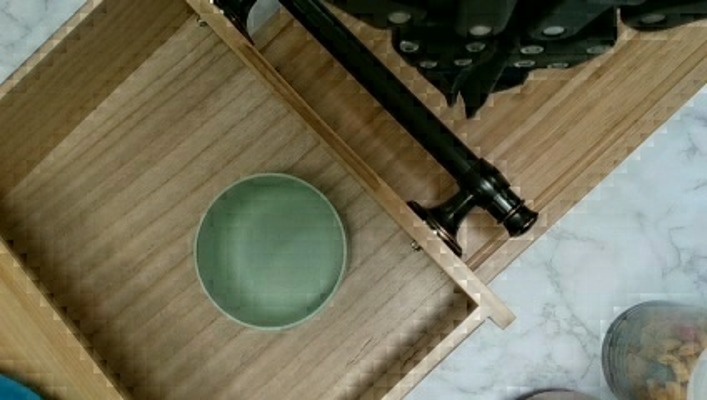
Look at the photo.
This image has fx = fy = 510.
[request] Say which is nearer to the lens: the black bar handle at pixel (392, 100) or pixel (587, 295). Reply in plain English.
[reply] Closer: the black bar handle at pixel (392, 100)
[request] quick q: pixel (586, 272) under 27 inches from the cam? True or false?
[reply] true
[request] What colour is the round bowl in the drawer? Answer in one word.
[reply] Green
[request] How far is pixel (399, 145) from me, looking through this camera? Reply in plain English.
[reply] Depth: 17.1 inches.
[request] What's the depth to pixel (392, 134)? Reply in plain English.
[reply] Estimated at 17.2 inches.
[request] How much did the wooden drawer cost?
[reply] I can't tell its price from a photo.
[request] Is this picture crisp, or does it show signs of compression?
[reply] It shows blocky compression marks, though the main shapes are still clear.
